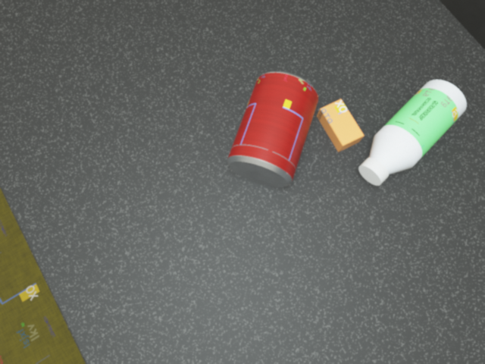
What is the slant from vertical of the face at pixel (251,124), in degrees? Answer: 54 degrees
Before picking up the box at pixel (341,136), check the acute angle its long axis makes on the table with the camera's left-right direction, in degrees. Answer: 63 degrees
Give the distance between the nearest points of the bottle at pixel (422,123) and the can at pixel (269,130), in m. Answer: 0.07 m
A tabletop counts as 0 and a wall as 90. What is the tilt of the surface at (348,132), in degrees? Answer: 0 degrees
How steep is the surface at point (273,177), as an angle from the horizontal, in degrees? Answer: 90 degrees
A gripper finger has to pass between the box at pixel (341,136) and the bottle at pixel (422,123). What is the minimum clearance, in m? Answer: 0.01 m
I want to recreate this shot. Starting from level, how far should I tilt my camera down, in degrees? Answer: 74 degrees
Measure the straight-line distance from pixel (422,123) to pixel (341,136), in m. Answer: 0.09 m
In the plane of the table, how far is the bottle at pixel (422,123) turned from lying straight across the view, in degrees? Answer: 45 degrees
